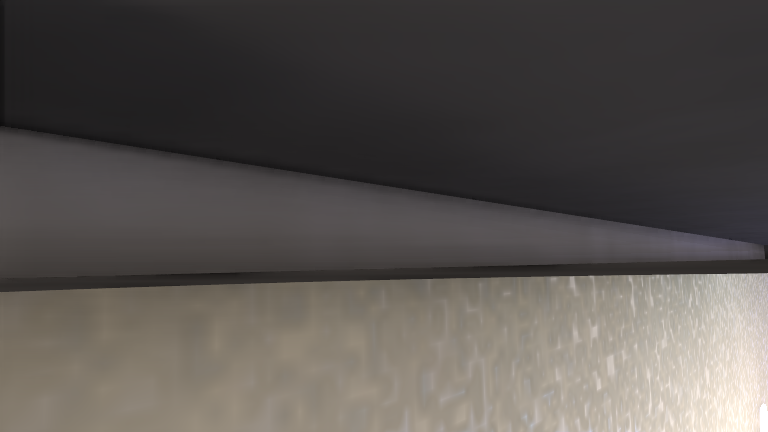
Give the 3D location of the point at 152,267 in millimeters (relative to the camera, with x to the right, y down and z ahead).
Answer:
(-183, 41, 413)

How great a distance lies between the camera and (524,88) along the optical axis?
297 mm

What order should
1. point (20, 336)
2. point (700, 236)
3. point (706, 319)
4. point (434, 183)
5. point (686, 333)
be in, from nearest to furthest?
1. point (20, 336)
2. point (434, 183)
3. point (686, 333)
4. point (706, 319)
5. point (700, 236)

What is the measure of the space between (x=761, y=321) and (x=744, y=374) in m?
0.568

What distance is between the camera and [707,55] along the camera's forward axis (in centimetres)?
25.6

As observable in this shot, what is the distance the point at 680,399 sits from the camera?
102.3cm

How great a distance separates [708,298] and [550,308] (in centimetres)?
94.3

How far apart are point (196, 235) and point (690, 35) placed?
37.5 centimetres

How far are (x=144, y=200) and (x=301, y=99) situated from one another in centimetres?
18.5

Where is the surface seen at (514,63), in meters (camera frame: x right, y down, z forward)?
(0.065, -0.076, 0.260)

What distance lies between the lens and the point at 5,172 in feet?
1.133

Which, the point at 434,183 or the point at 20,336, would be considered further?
the point at 434,183

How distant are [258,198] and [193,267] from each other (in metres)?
0.091

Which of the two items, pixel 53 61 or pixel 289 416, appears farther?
pixel 289 416

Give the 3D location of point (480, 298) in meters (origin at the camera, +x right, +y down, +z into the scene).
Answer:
(0.091, 0.078, 0.495)

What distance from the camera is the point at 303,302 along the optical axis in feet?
1.094

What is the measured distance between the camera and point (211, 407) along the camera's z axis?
0.280 m

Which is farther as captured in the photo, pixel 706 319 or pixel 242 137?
pixel 706 319

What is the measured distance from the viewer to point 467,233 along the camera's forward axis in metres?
0.768

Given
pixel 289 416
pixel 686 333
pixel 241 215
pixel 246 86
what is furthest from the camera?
pixel 686 333

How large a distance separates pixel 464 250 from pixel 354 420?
1.417ft

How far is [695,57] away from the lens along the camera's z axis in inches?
10.16

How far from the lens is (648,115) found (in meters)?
0.358
